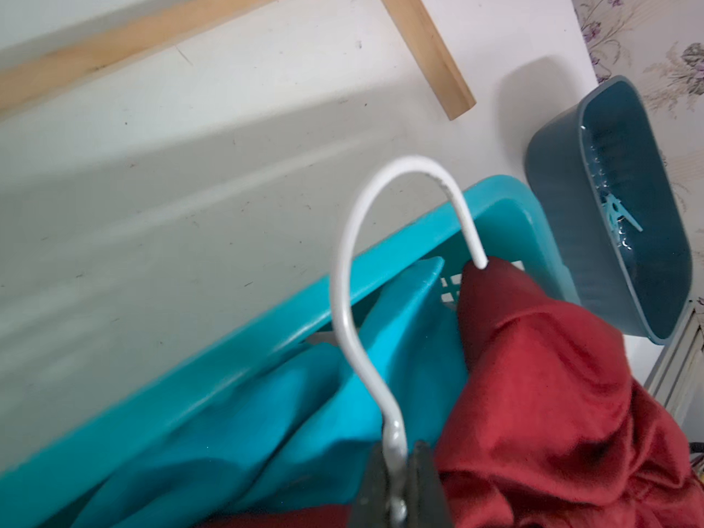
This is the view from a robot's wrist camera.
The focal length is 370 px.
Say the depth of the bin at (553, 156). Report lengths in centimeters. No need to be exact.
31 centimeters
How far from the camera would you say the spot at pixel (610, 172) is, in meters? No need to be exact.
0.40 meters
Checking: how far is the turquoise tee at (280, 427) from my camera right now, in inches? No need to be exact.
5 inches
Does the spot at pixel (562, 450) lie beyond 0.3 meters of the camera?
no
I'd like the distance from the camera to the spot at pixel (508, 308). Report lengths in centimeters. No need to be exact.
15 centimeters
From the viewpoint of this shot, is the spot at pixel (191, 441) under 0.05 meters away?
no
